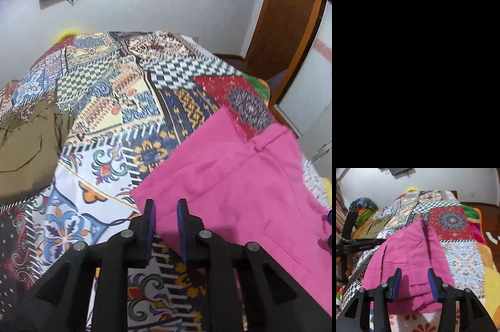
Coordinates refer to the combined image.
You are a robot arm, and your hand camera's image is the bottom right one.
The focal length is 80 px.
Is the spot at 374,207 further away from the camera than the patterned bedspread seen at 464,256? yep
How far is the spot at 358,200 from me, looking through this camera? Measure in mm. 1068 millimeters
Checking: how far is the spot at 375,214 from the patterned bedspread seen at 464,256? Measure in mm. 1312 millimeters
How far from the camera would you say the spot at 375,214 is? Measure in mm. 1027 millimeters
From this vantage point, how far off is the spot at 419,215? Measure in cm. 31.5 centimeters
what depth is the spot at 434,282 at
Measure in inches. 3.3 inches
